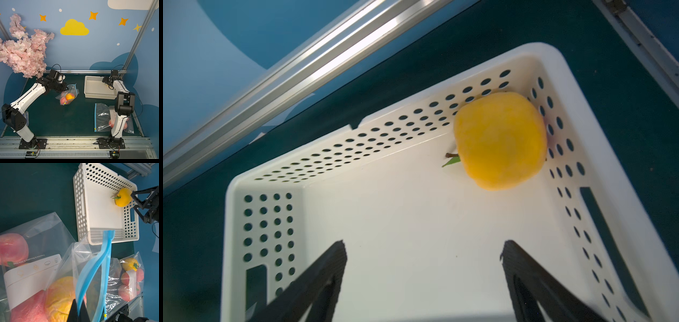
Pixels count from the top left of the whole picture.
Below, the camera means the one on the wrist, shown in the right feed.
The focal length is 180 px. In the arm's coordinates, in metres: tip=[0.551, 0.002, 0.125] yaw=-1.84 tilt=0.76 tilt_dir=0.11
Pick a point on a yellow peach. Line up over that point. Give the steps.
Yellow peach: pixel (500, 142)
Spot straight below the gripper: (455, 225)
Offset right in the picture: about 0.046 m
Offset up in the picture: about 0.065 m
Picture right, in the arm's axes = (cos(yaw), sin(yaw)) = (cos(-1.84), sin(-1.84)) = (-0.266, -0.964)
Picture up, in the arm's axes = (-sin(yaw), cos(yaw)) = (0.964, -0.266)
Move = offset right * picture right + offset up * picture up = 0.046 * (-0.266, -0.964) + 0.065 * (0.964, -0.266) = (0.050, -0.062) m
Goal = tip + move = (0.551, 0.002) + (0.050, -0.062) = (0.601, -0.060) m
Distance to move = sqrt(0.050^2 + (-0.062)^2) = 0.080 m
Lined up to begin with (within 0.02 m)? 0.080 >= 0.02, so no
